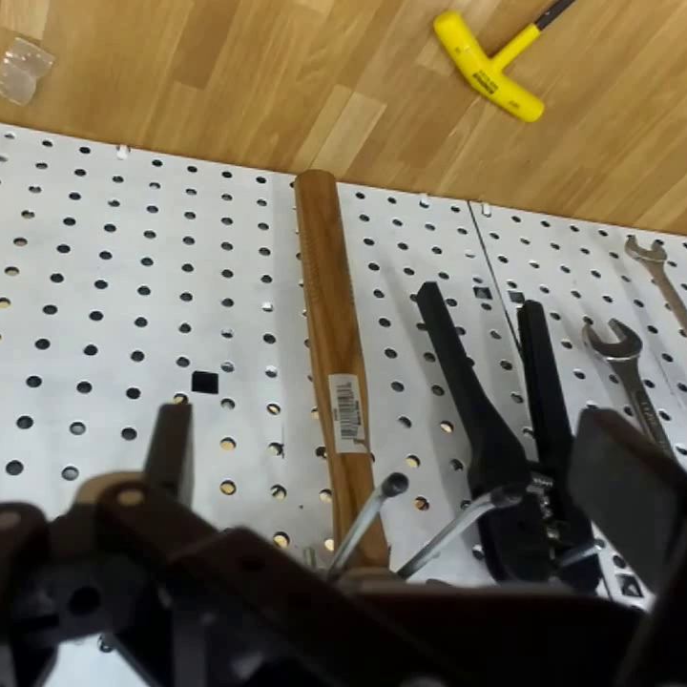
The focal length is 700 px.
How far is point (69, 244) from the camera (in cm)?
43.2
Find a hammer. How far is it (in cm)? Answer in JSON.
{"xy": [329, 305], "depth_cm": 39.5}
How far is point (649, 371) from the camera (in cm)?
47.4
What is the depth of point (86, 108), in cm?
48.7
